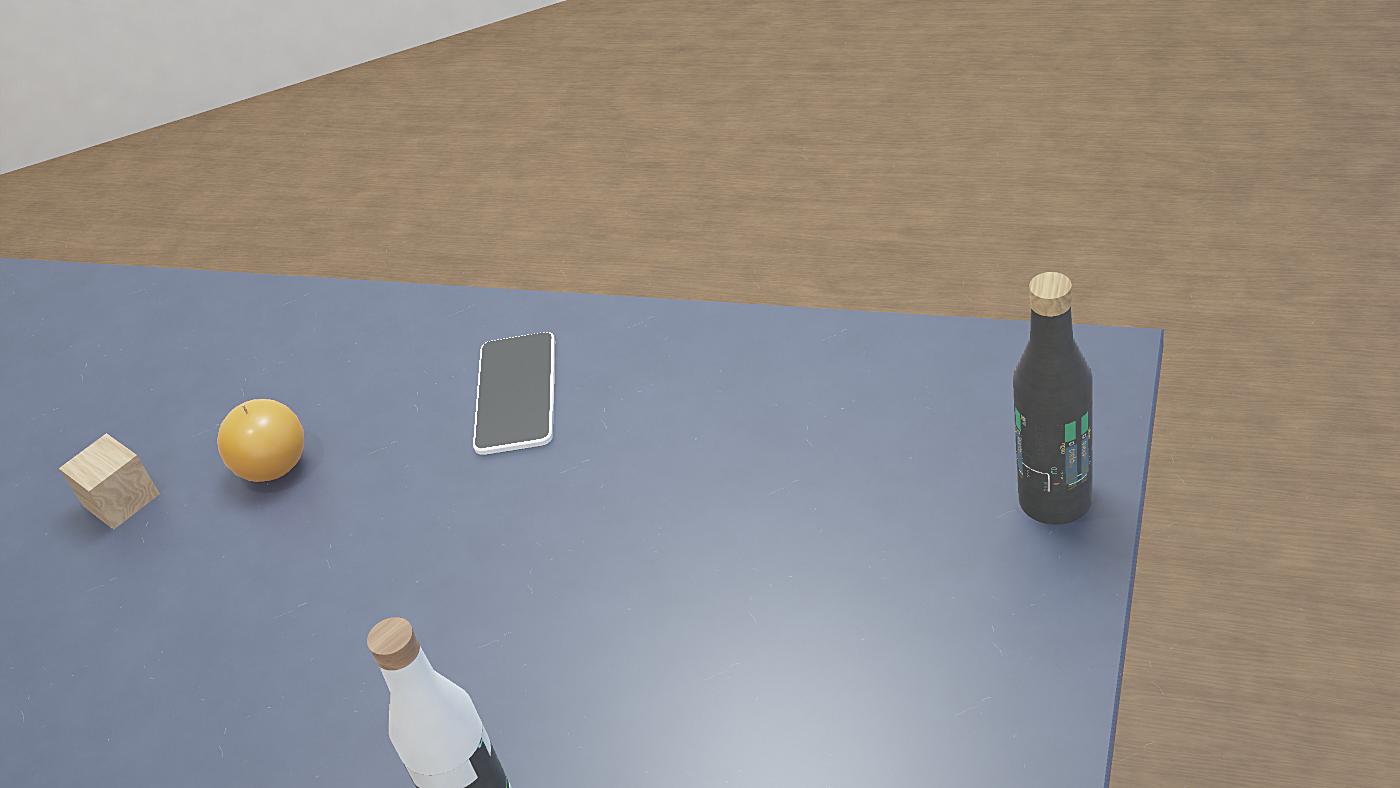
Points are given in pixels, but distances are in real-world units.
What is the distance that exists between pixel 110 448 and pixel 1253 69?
7.140ft

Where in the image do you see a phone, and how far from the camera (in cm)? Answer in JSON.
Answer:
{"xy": [515, 393], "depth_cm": 150.5}

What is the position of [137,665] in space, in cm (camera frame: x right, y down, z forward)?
(-48.0, 23.2, 134.8)

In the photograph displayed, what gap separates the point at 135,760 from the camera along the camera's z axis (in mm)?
1274

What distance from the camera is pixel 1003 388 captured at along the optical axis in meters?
1.410

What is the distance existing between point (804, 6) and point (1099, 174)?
853 mm

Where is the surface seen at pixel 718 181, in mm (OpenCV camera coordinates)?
(34, -389, 2891)

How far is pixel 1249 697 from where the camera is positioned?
1.932m

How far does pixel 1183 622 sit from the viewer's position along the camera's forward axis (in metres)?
2.027

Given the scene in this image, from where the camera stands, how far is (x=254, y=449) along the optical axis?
1.438 metres

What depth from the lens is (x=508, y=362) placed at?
60.59 inches

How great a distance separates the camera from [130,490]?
4.833 ft

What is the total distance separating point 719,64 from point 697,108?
154 millimetres

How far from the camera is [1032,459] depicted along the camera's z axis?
4.088ft

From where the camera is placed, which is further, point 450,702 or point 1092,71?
point 1092,71

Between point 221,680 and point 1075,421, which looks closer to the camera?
point 1075,421

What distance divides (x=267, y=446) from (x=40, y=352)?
0.415m

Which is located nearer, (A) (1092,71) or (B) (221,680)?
(B) (221,680)
